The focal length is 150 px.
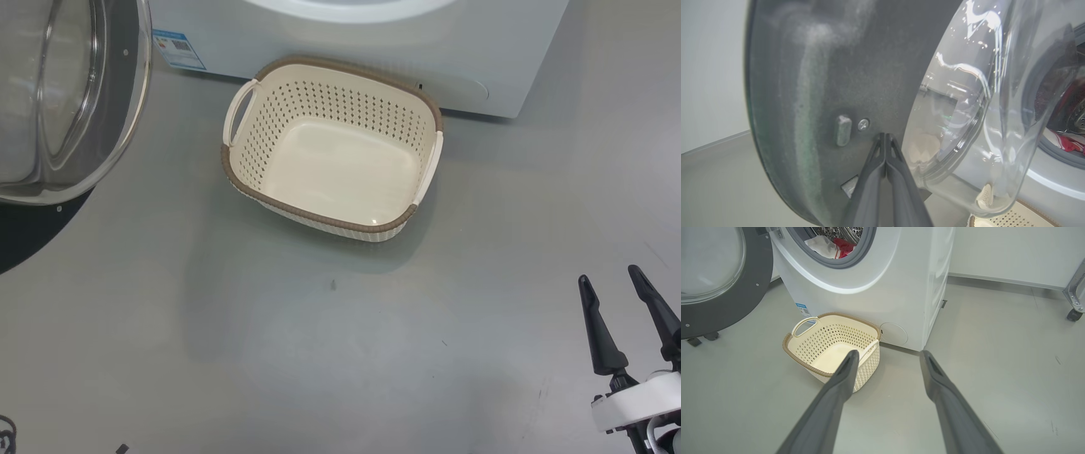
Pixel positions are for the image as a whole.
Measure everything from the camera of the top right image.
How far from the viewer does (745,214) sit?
455 millimetres

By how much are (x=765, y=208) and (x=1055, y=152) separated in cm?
83.7

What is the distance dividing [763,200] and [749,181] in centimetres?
10.7

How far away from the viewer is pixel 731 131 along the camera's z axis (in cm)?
59.3

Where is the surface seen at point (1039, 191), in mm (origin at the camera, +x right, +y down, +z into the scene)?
(427, 190, 400)

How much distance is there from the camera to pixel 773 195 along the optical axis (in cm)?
51.2

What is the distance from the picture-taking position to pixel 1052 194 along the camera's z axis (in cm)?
38.4

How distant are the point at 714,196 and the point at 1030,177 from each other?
0.974m

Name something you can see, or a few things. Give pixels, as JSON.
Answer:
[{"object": "small screw", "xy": [863, 124]}, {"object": "clothes", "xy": [1064, 143]}]

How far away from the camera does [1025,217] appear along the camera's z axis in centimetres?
43.5

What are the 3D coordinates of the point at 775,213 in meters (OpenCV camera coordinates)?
(-0.338, 0.286, 0.466)

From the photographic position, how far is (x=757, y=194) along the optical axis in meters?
0.510

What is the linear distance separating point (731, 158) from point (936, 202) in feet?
2.697

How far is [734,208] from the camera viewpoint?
46.3cm

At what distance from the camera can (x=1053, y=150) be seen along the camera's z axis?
0.362 meters
